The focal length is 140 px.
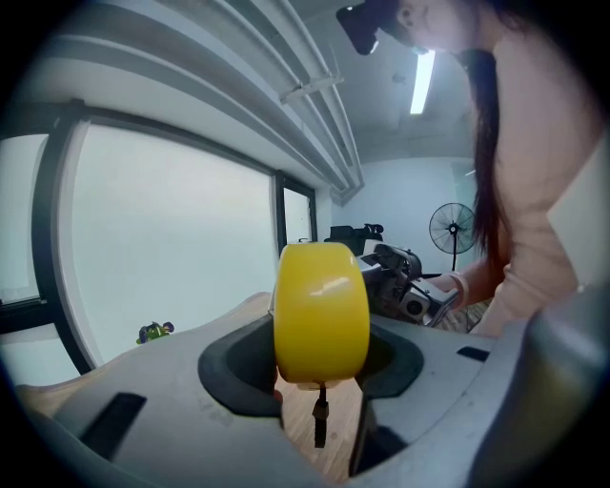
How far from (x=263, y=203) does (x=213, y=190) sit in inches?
20.41

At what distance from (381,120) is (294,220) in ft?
8.683

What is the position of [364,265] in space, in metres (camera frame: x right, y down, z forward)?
(0.059, 0.023, 0.141)

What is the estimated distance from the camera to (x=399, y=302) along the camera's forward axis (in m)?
0.147

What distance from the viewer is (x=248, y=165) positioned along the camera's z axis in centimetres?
111.8

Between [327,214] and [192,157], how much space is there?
183.3cm

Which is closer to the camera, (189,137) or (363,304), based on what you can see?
(363,304)

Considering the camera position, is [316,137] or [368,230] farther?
[368,230]

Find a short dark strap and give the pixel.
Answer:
(321,420)

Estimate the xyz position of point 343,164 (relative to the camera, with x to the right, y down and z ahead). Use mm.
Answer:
(500, -1091, 1818)

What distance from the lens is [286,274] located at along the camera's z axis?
0.241 feet

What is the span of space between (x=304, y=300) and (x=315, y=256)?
2.5 cm

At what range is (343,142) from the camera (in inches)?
49.50

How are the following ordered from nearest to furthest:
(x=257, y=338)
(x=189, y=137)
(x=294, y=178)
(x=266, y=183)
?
(x=257, y=338)
(x=189, y=137)
(x=266, y=183)
(x=294, y=178)

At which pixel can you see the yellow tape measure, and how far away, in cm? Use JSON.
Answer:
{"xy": [321, 315], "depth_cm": 6.3}

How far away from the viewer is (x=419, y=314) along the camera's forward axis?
0.121 m

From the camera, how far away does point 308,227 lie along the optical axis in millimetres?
2161

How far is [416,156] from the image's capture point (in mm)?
2167

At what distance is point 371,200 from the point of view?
8.850 feet
